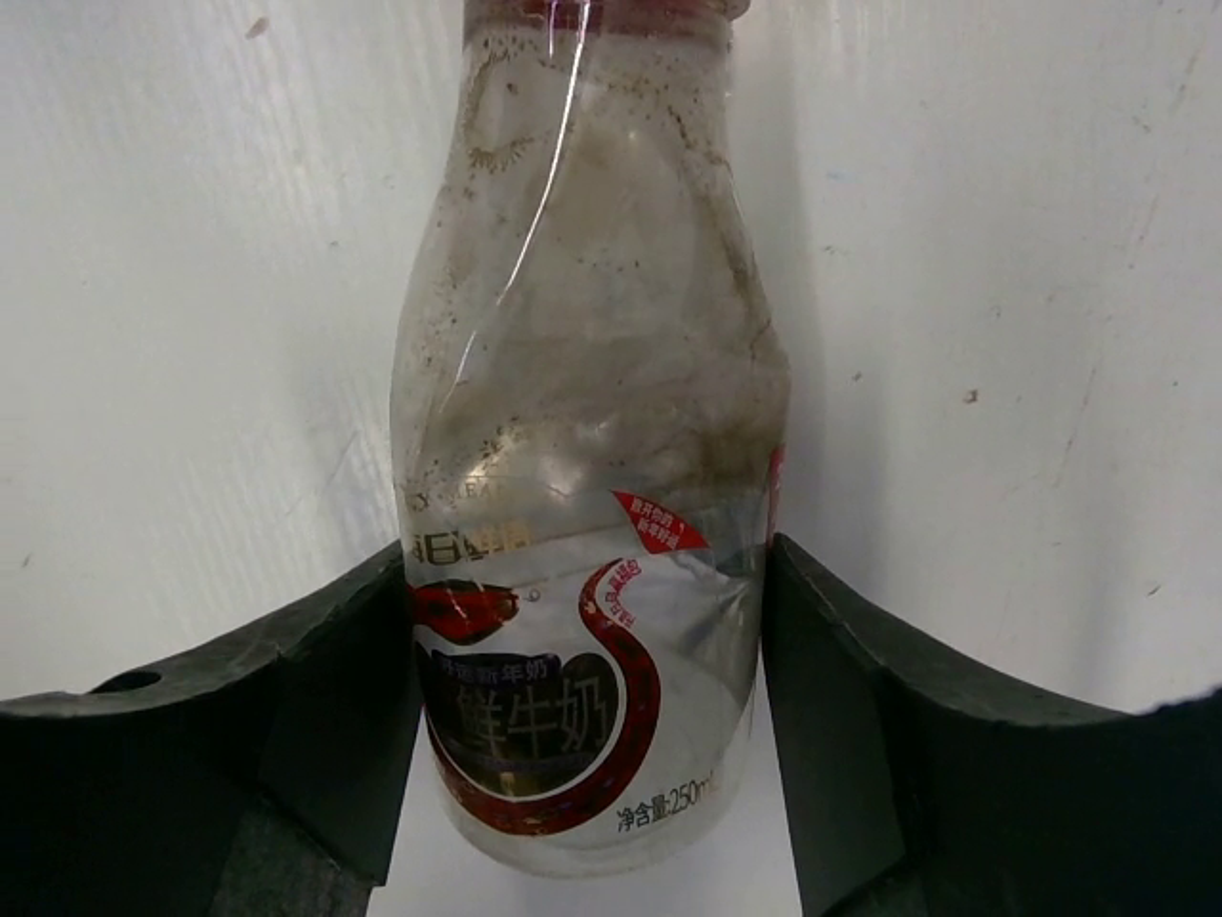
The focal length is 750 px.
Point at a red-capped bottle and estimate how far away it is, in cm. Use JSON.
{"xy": [583, 554], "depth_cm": 10.7}
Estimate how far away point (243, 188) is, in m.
0.131
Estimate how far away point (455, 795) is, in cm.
11.8
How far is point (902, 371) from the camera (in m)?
0.143
